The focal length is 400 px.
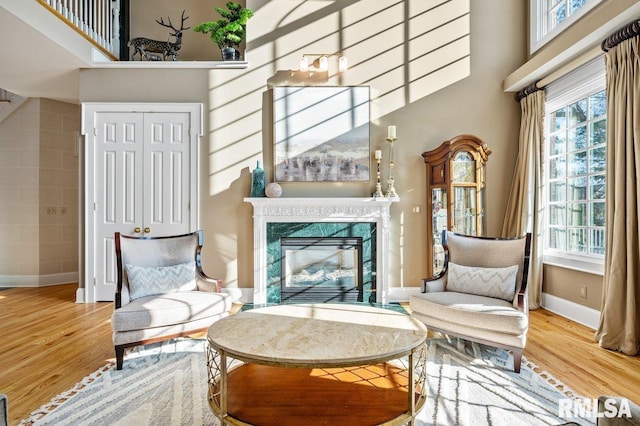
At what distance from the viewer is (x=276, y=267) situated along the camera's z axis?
473 centimetres

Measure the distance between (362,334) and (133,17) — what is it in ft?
17.9

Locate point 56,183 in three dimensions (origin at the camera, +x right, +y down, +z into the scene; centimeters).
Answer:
(-412, -46, 621)

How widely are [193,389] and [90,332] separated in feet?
5.79

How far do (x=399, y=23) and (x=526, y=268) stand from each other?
3361 millimetres

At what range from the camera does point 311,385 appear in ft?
6.31

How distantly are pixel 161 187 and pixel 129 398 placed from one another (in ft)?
9.79

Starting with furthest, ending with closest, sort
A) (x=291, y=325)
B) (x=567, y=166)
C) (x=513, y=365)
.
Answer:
(x=567, y=166), (x=513, y=365), (x=291, y=325)

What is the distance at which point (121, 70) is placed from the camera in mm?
4793

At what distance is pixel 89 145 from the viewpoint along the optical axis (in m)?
4.77

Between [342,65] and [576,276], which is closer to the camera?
[576,276]

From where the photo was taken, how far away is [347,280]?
4.77m

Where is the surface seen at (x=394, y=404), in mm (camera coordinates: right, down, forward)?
(331, 850, 1763)

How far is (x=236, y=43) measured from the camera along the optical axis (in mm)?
5004

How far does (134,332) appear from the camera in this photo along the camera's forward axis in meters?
2.74

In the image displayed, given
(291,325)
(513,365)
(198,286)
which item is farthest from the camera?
(198,286)

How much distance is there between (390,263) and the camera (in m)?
4.82

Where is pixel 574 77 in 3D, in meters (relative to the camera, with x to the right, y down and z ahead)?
(2.52, -1.34, 3.93)

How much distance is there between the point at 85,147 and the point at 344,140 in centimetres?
312

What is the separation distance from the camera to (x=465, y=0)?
4.89 metres

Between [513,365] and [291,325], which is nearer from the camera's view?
[291,325]

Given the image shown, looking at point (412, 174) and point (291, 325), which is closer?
point (291, 325)

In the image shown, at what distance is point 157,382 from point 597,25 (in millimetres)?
4232
